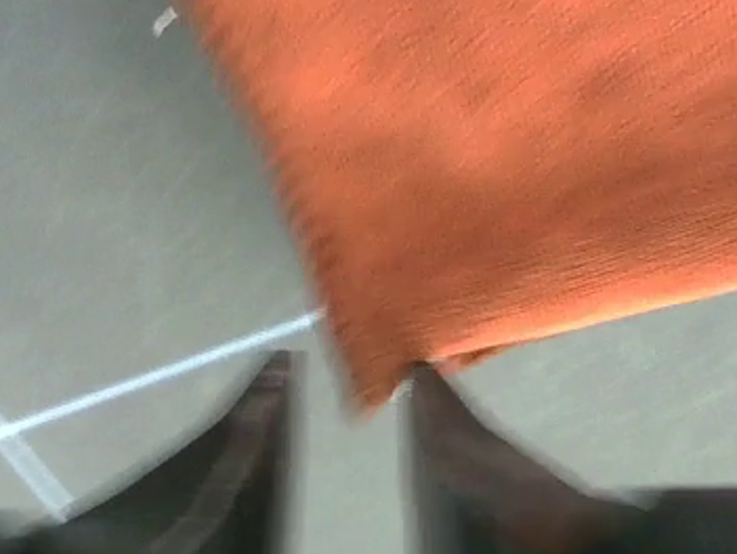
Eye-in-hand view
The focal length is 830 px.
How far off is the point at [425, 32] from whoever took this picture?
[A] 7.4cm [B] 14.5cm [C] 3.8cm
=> B
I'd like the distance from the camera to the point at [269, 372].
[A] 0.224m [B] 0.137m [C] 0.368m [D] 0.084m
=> B
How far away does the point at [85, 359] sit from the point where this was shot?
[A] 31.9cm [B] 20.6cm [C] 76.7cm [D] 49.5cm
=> B
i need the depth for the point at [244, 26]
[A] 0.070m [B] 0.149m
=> B
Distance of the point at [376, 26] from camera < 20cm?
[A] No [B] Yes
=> B
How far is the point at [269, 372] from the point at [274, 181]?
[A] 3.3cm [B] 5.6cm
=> B
